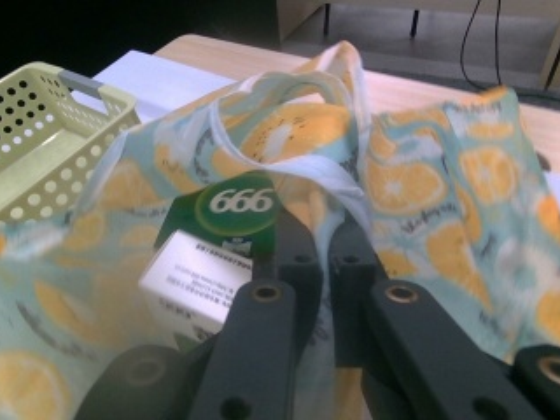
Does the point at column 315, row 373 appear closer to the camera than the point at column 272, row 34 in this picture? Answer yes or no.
Yes.
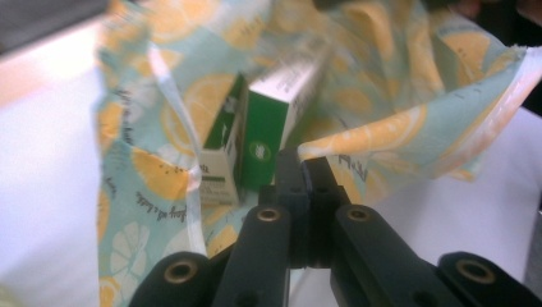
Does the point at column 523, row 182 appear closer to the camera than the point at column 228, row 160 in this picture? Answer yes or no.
No.
